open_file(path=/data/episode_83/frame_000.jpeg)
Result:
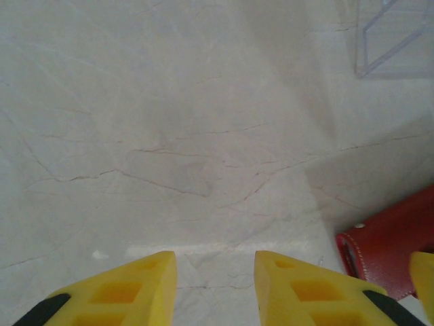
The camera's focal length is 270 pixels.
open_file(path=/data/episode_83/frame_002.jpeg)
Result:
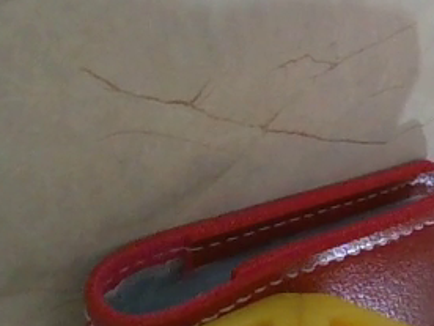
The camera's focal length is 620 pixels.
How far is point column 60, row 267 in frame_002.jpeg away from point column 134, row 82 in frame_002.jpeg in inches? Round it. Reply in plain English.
The distance is about 1in.

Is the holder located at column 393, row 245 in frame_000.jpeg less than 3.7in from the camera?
No

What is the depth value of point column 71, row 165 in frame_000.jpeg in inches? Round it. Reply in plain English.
Its depth is about 6in.

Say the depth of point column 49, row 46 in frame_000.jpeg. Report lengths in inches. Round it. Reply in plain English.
Around 6in.

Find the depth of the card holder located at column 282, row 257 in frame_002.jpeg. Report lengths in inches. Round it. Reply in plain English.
4in, roughly.

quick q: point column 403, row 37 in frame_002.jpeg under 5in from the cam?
Yes

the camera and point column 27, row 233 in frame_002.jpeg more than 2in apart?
Yes

